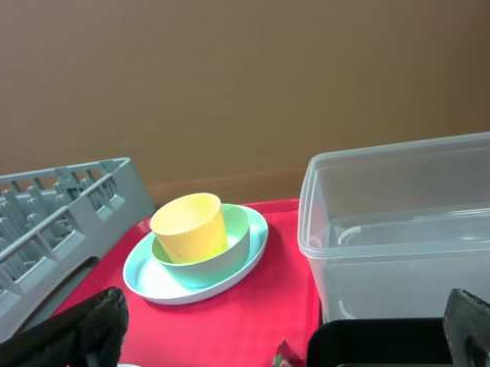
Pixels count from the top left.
Where would the pale blue plate located at column 149, row 280 land, bottom or top, once the image is given a quarter-turn clockwise?
Top
Compared with the right side of the image, does the left side show more or less of the pale blue plate located at column 149, row 280?
More
